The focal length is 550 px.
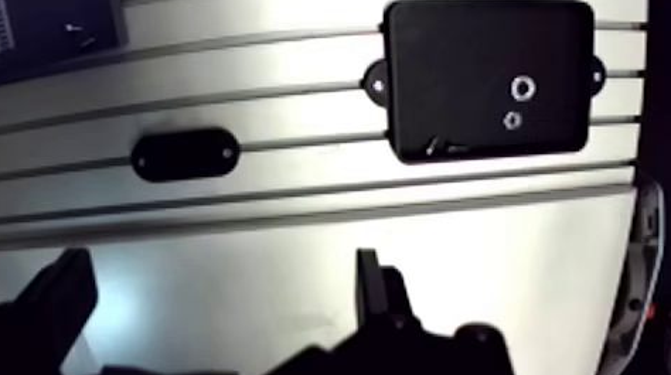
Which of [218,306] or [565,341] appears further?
[565,341]

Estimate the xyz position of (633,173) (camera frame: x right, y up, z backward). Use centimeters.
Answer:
(33.5, 1.7, -54.4)

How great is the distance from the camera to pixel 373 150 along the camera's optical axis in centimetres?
51.0

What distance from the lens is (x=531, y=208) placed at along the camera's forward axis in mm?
534

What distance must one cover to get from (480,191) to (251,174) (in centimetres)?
22.8

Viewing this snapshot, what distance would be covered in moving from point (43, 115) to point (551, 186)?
0.52 metres

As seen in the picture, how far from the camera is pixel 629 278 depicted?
0.58 meters

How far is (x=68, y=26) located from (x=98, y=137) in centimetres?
11.3

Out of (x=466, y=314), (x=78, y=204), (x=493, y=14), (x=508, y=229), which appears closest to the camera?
(x=493, y=14)

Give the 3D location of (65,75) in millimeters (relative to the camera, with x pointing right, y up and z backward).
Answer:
(-252, 106, -457)

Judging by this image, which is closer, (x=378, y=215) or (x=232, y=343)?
(x=378, y=215)

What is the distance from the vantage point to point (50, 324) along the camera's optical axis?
13.1 cm

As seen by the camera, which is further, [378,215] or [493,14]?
[378,215]

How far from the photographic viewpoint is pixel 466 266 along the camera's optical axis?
55.5 cm

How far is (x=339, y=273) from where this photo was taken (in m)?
0.55

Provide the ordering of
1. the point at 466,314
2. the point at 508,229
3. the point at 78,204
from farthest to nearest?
the point at 466,314, the point at 508,229, the point at 78,204

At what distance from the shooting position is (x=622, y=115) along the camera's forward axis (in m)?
0.51

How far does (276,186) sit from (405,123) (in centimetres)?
13.5

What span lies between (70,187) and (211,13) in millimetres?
226

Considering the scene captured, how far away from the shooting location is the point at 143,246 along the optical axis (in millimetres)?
517

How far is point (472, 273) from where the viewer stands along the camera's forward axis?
22.01 inches

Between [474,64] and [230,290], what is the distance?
1.079ft

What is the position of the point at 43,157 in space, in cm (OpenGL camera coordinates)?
(-29.2, 3.1, -48.6)
